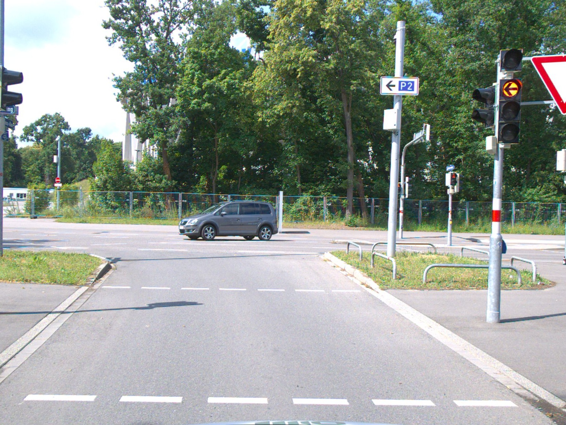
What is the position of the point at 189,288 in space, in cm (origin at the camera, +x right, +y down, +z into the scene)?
(-167, 130, 1022)

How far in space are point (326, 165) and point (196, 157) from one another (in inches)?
405

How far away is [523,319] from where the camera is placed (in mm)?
7983

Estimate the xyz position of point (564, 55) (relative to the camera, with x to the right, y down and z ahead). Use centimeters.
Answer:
(362, -191, 741)

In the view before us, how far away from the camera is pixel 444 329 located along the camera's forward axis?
734 cm

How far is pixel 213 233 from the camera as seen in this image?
2366cm

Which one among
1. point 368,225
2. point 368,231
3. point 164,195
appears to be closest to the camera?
point 368,231

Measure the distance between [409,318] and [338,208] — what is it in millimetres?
35472

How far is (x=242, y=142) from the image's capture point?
145 ft

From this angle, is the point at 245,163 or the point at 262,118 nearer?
the point at 262,118

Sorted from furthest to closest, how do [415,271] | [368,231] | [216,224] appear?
[368,231] → [216,224] → [415,271]

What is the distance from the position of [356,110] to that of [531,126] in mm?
16278

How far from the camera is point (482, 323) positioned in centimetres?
766

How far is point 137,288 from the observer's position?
10.1 m

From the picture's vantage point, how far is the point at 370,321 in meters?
7.76

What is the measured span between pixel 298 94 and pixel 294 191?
7002 millimetres

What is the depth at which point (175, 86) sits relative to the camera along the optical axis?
140 feet

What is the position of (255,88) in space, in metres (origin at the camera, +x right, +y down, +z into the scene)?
(-2.06, -8.77, 42.43)

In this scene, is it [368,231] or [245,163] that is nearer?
[368,231]

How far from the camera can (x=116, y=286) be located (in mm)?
10190

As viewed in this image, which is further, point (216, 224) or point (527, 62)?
point (216, 224)

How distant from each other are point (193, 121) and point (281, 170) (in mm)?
8133

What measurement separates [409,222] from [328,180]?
726 centimetres
